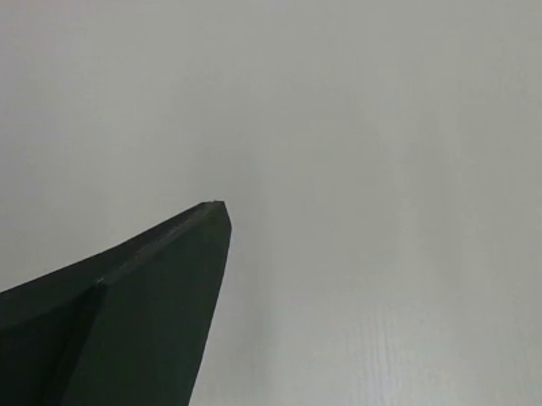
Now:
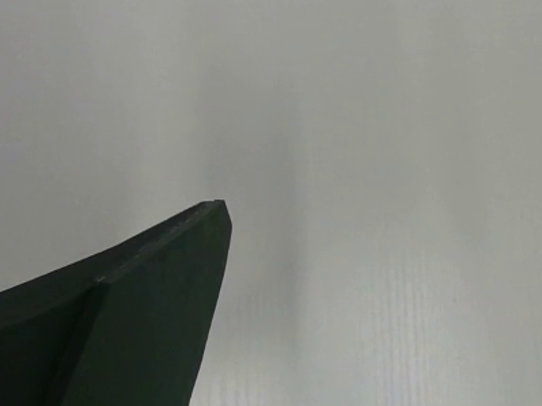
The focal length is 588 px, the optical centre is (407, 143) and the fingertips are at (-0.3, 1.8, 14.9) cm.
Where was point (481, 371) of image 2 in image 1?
[453, 388]
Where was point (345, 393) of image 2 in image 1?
out of view
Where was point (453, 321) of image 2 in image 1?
[423, 342]
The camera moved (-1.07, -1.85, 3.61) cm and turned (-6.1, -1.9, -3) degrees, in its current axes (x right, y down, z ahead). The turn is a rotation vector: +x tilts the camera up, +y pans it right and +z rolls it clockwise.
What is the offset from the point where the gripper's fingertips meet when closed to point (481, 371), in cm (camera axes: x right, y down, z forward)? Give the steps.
Same point in image 1: (453, 388)
Lens distortion: small
Corrected for the turn = (453, 388) rotated by (6.1, 1.9, 3) degrees = (460, 320)
Shift in y = 320 − 371 = -51 px
Pixels from centre = 320 − 143 = 177 px
Depth = (focal length × move down − pixels from centre × move ahead) ÷ shift = (588 × (-1.85) − 177 × 3.61) ÷ (-51) = (-1087.8 − 638.97) ÷ (-51) = -1726.77 ÷ (-51) = 33.9 cm
Right of the camera = (x − centre x) × depth ÷ focal length = (481 − 407) × 33.9 ÷ 588 = 4.3 cm
Down from the camera = (y − centre y) × depth ÷ focal length = (371 − 143) × 33.9 ÷ 588 = 13.1 cm
From the fingertips = (right, down, depth) − fingertips = (4.3, 13.1, 33.9) − (-0.3, 1.8, 14.9) = (4.6, 11.3, 19.0) cm
Is that point where the fingertips would close? no
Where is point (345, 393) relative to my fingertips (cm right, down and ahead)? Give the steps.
Same point in image 1: out of view, so can't triangulate
Estimated depth ≈ 31.0 cm
Right of the camera = (x − centre x) × depth ÷ focal length = (345 − 407) × 31.0 ÷ 588 = -3.3 cm
Down from the camera = (y − centre y) × depth ÷ focal length = (393 − 143) × 31.0 ÷ 588 = 13.2 cm
From the fingertips = (right, down, depth) − fingertips = (-3.3, 13.2, 31.0) − (-0.3, 1.8, 14.9) = (-3.0, 11.4, 16.1) cm
Is that point where the fingertips would close? no
